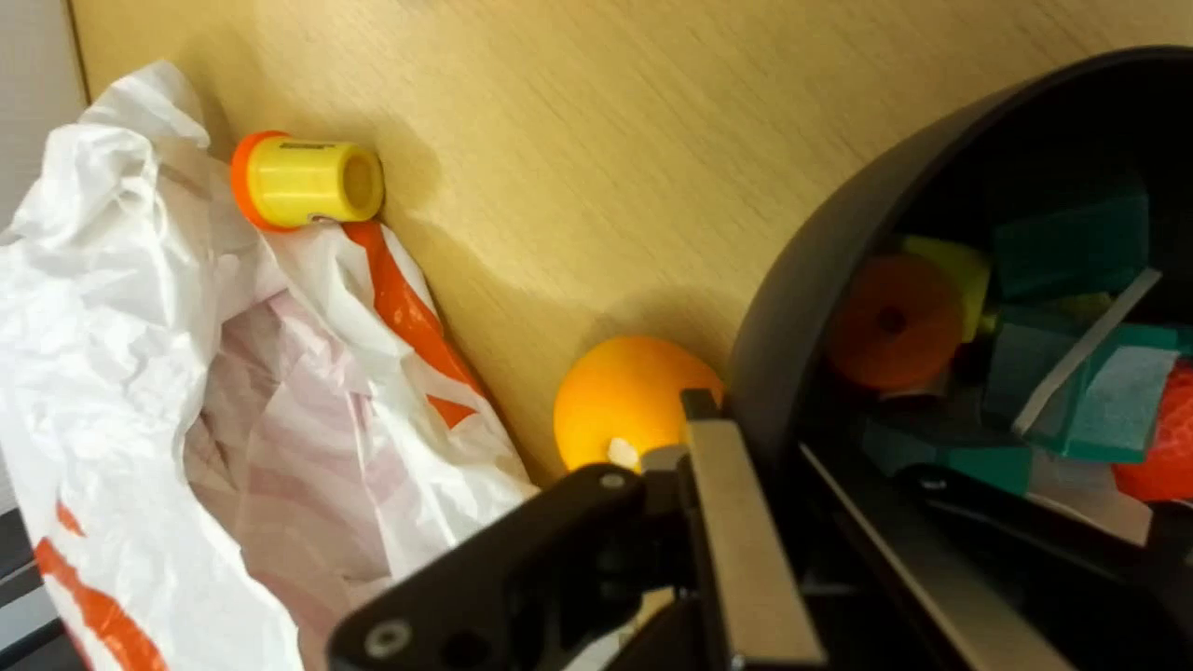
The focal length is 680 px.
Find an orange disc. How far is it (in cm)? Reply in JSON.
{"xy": [900, 315], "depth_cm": 18.9}
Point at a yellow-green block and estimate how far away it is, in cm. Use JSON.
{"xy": [958, 259], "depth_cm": 19.0}
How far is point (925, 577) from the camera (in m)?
0.088
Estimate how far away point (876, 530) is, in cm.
9.8
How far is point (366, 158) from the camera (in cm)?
34.6
